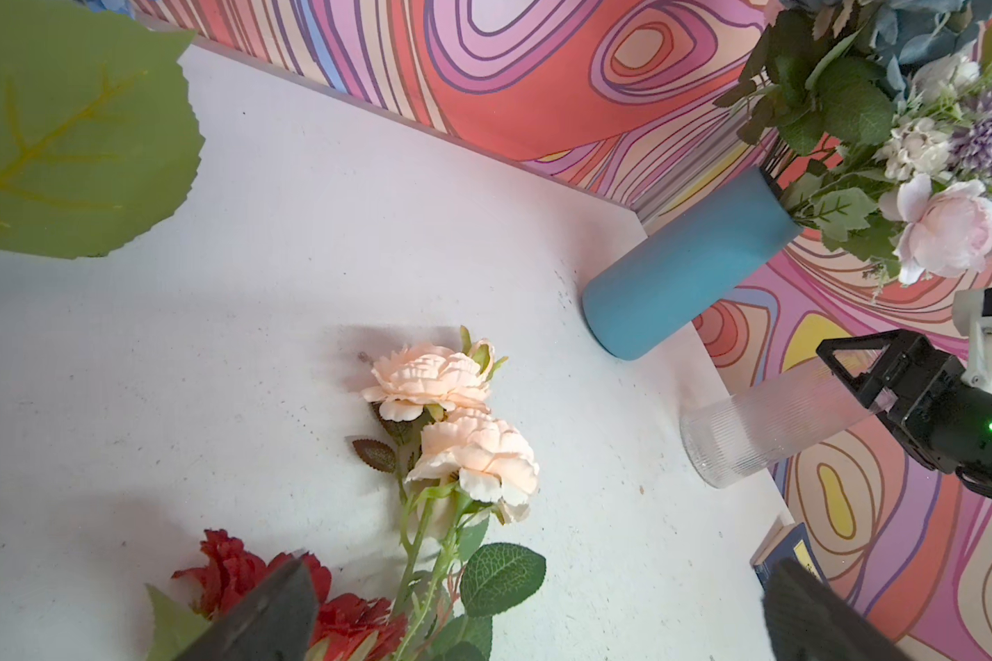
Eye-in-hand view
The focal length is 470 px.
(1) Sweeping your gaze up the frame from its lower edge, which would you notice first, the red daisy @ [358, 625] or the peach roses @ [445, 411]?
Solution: The red daisy.
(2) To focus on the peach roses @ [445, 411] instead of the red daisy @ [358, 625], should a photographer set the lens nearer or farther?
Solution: Farther.
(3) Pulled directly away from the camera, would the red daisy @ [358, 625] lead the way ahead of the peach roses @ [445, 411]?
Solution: No.
